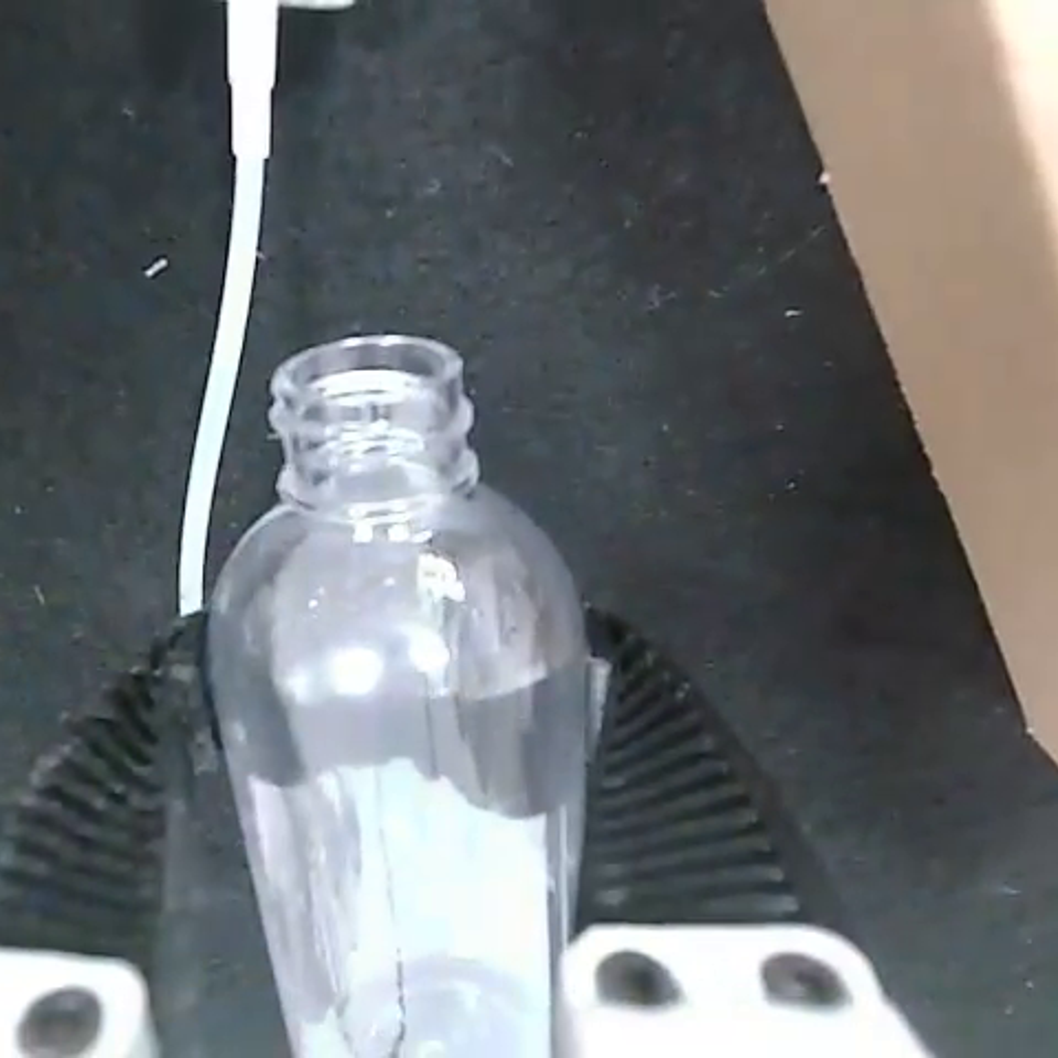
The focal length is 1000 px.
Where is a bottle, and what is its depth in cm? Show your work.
Location: (397, 627)
Edge pixels: (214, 697), (587, 697)
Apparent size = 587 - 214 = 373 px
Physical size ≈ 4.5 cm
Distance from the camera = focal length · physical size / apparent size = 1000 · 4.5 / 373 = 12.1 cm
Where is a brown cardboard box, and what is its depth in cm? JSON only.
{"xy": [966, 115], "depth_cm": 9.0}
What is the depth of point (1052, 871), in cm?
18.0
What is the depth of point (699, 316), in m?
0.139
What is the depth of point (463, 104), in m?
0.128
